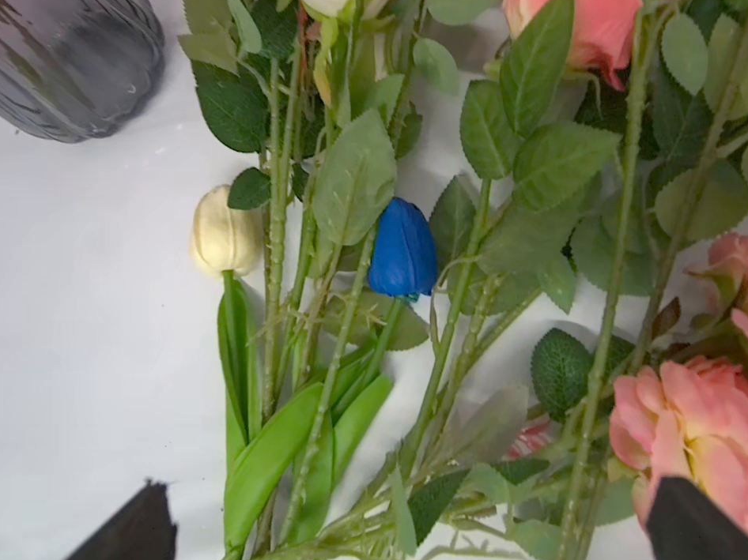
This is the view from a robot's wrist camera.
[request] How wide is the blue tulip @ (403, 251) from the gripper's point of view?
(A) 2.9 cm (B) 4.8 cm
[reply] (A) 2.9 cm
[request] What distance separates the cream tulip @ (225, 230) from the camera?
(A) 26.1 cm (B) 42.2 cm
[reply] (A) 26.1 cm
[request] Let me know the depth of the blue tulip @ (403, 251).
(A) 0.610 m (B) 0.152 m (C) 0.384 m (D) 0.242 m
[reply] (D) 0.242 m
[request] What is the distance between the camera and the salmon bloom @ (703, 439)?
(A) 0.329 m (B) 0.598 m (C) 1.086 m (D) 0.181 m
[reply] (D) 0.181 m
